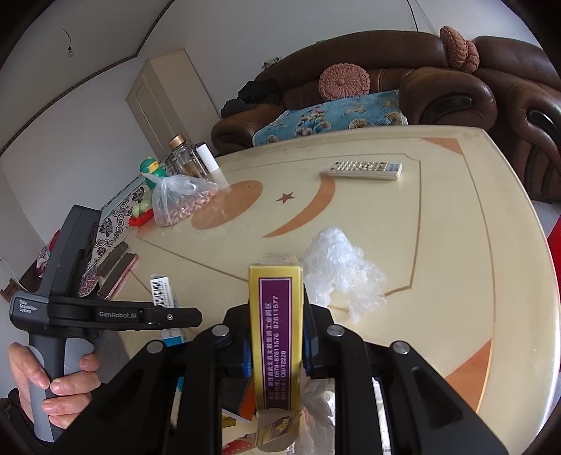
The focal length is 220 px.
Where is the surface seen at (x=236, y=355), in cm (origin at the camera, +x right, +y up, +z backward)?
(-1.5, -4.4, -7.1)

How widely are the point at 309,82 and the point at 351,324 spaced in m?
1.756

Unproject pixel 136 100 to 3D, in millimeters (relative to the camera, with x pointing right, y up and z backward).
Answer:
(-2159, 2080, -2263)

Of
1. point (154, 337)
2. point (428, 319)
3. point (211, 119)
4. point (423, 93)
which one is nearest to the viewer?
point (428, 319)

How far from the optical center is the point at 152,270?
429 millimetres

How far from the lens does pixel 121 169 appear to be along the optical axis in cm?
266.8

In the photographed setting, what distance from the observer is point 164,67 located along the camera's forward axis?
1.752 meters

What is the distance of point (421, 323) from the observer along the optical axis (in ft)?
0.506

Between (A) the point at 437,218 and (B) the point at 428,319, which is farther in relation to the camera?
(A) the point at 437,218

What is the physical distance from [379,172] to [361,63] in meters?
1.353

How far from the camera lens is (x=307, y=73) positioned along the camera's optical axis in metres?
1.307

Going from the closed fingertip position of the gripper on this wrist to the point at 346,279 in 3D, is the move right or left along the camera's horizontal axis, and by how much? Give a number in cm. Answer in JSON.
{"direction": "right", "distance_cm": 5.5}

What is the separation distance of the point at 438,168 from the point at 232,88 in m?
2.508

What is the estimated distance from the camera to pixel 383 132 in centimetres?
48.9

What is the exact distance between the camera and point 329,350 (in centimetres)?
7.3

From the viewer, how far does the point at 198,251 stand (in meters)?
0.404

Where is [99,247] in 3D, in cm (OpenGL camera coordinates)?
(-146.1, -9.0, -132.3)

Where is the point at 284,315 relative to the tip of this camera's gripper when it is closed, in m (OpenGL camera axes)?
(0.001, 0.007, 0.052)

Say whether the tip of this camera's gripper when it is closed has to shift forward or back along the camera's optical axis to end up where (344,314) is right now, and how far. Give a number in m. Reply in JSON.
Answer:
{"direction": "forward", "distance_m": 0.069}

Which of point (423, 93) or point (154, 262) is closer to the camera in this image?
point (154, 262)

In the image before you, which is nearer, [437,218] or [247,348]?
[247,348]

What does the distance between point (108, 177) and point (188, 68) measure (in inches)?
79.53

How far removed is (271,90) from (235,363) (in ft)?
6.250

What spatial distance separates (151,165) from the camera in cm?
62.1

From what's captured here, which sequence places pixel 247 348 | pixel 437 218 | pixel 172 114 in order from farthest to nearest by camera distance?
1. pixel 172 114
2. pixel 437 218
3. pixel 247 348

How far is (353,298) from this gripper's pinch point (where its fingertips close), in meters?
0.074

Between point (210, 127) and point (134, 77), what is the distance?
6.856ft
